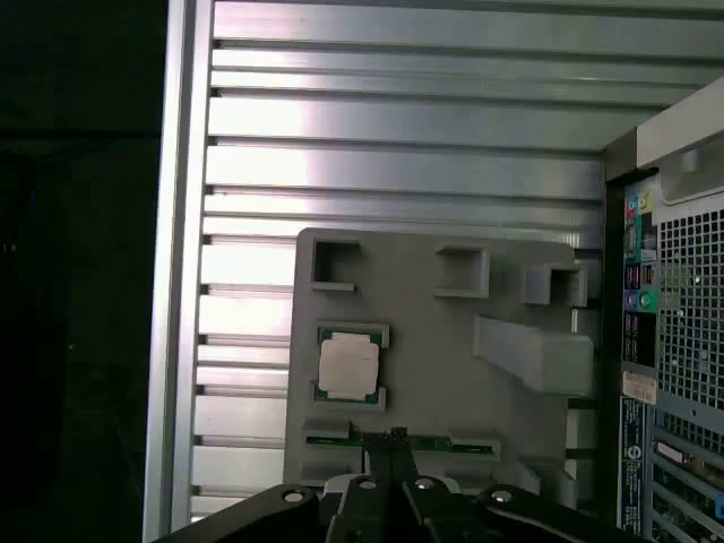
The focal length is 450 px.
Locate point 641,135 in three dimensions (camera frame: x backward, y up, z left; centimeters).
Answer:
(-29.8, 9.5, -18.9)

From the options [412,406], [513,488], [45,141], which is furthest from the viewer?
[45,141]

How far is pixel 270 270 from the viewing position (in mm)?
358

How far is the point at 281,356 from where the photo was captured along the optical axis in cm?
35.6

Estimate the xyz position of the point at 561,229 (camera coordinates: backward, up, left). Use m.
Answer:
(-0.358, 0.038, -0.162)

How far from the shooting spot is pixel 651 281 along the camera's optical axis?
0.306 metres

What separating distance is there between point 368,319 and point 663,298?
0.664 ft

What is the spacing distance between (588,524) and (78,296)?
1.354 meters

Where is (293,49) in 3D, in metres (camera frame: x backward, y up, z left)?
(-0.362, 0.184, 0.054)

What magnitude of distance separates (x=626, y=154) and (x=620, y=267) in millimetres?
83

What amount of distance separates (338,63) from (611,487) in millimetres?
394

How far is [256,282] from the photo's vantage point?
1.173 ft

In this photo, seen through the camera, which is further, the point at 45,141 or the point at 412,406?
the point at 45,141

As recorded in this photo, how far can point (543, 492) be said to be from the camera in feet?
1.081

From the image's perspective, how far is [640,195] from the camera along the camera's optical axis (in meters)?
0.320

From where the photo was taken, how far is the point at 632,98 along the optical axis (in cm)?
36.0

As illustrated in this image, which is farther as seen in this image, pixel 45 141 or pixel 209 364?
pixel 45 141

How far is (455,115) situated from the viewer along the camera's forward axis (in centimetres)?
36.0

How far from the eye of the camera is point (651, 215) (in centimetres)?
30.8

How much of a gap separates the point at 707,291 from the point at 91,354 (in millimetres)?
1324

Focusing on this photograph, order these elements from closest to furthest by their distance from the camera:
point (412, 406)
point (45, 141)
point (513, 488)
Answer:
point (513, 488) < point (412, 406) < point (45, 141)

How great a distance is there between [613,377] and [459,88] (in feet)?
0.837

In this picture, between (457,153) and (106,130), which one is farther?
(106,130)
